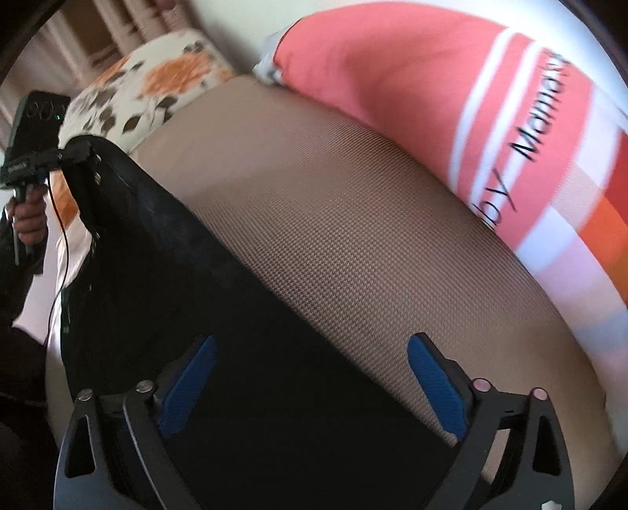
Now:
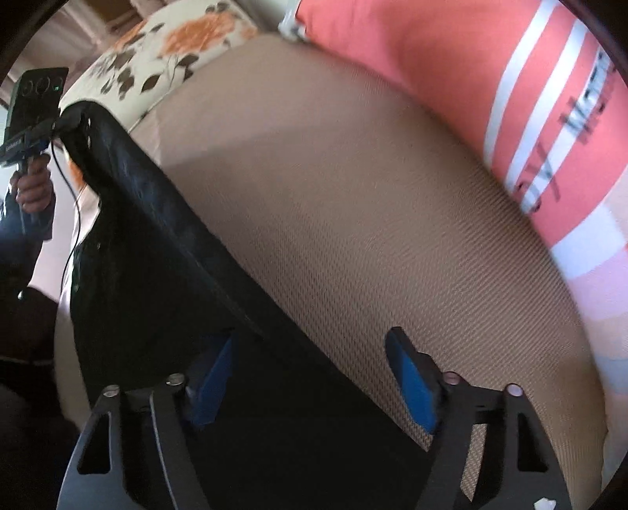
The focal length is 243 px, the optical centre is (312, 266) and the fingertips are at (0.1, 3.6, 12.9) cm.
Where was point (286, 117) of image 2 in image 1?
[268, 158]
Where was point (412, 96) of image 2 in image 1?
[383, 134]
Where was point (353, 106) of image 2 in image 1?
[328, 144]
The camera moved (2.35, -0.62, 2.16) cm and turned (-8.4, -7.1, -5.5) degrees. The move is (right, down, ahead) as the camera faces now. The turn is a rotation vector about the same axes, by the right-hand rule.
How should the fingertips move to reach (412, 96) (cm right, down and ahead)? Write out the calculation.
Same point in image 1: (383, 134)
Lens distortion: too large to triangulate
Depth ≈ 16.0 cm
Right of the camera ≈ 8.7 cm
Down from the camera ≈ -14.9 cm
From the fingertips = (right, down, depth) - fingertips = (8.7, -14.9, 16.0) - (0.1, 3.6, 12.9) = (8.6, -18.5, 3.1) cm
Is that point where the fingertips would close? no
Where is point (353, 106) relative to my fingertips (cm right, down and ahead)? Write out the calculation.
Same point in image 1: (328, 144)
Lens distortion: too large to triangulate
Depth ≈ 18.5 cm
Right of the camera ≈ 3.7 cm
Down from the camera ≈ -14.7 cm
From the fingertips = (right, down, depth) - fingertips = (3.7, -14.7, 18.5) - (0.1, 3.6, 12.9) = (3.6, -18.3, 5.6) cm
Is that point where the fingertips would close? no
